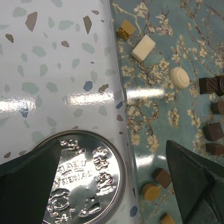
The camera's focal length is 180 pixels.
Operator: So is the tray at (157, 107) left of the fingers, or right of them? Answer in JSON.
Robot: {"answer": "right"}
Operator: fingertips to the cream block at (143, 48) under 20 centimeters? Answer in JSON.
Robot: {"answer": true}
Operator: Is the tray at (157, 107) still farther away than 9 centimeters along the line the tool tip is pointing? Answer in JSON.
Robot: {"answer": true}
